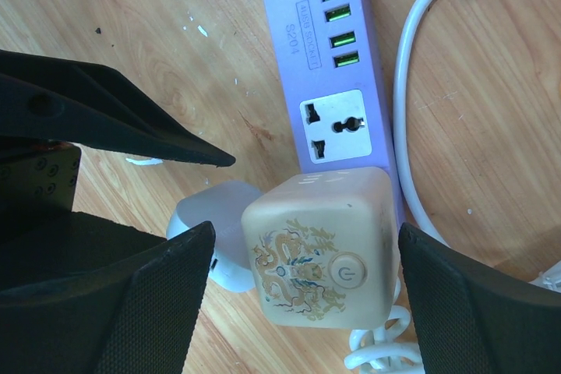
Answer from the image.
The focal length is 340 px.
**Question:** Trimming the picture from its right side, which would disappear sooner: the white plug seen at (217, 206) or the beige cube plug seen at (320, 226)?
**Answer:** the beige cube plug

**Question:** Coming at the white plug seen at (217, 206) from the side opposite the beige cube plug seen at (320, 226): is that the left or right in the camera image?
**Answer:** left

